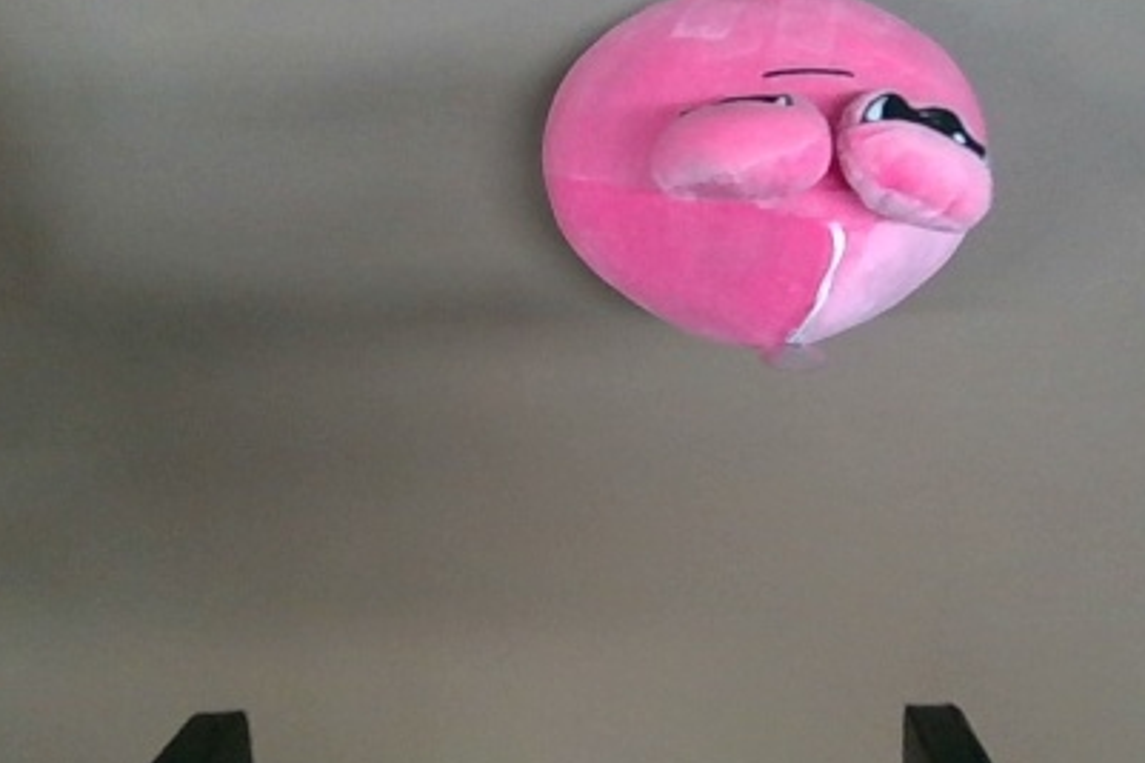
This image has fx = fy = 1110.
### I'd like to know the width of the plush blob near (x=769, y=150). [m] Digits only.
0.160

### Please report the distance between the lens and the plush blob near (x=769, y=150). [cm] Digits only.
35.0

